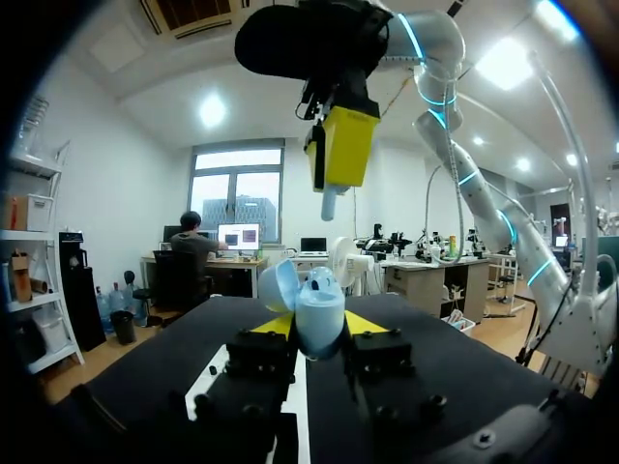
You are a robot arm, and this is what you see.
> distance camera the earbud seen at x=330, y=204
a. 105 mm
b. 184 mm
a
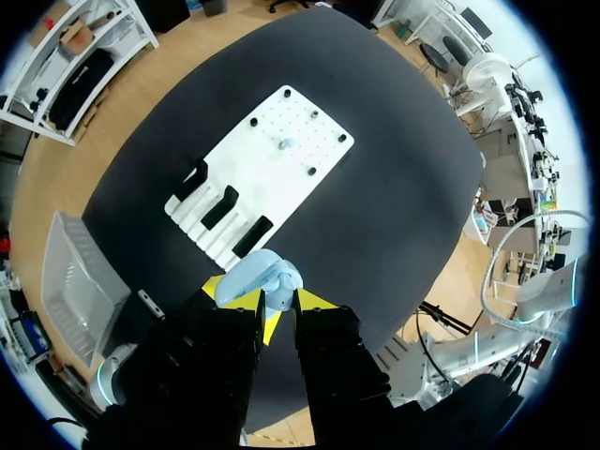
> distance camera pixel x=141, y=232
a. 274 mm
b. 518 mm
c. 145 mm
a
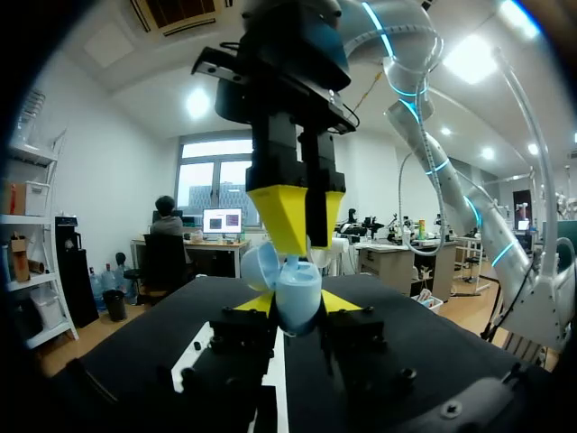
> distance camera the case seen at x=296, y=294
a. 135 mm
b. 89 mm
b
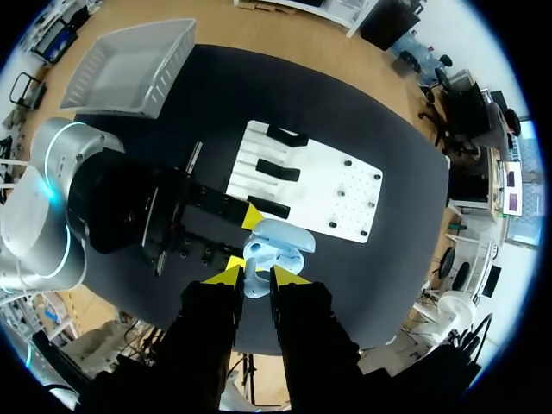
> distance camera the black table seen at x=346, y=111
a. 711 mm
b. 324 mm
b
